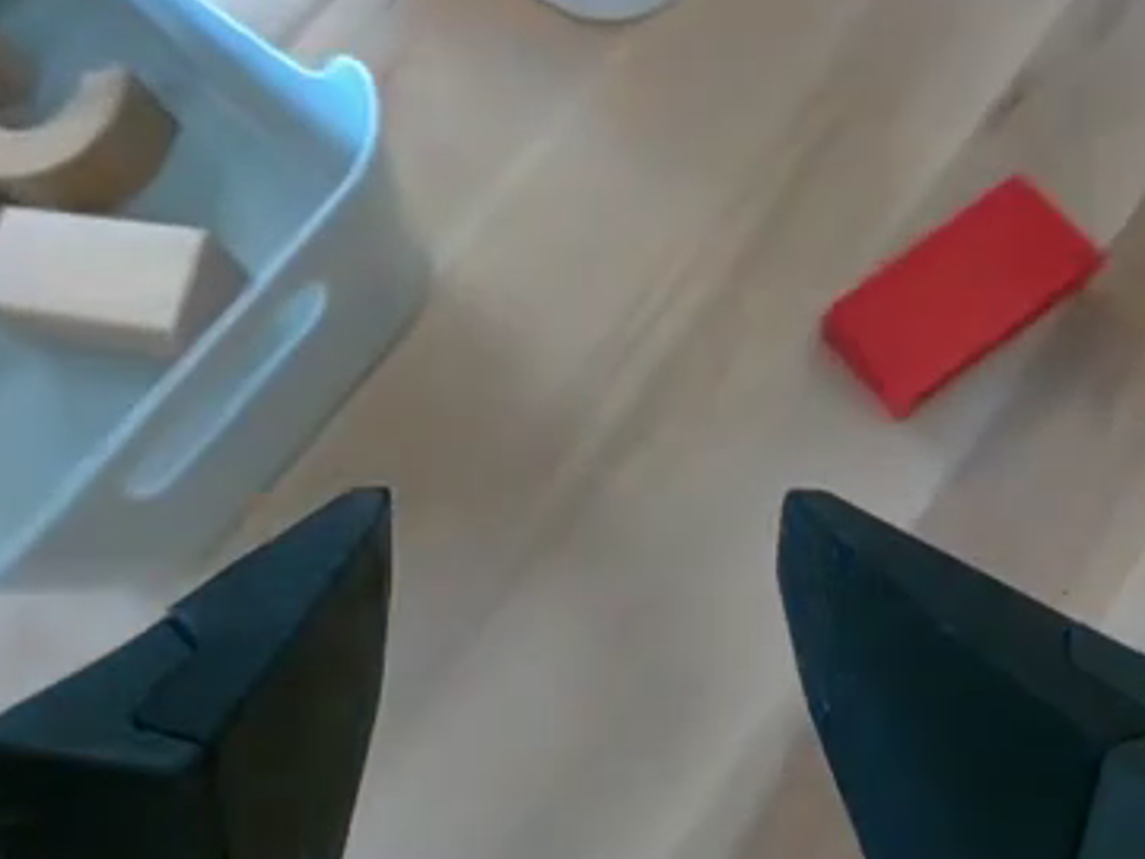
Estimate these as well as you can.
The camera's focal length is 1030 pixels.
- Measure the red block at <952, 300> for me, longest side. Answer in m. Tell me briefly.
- It's about 0.064m long.
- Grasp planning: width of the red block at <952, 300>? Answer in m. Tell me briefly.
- 0.030m wide.
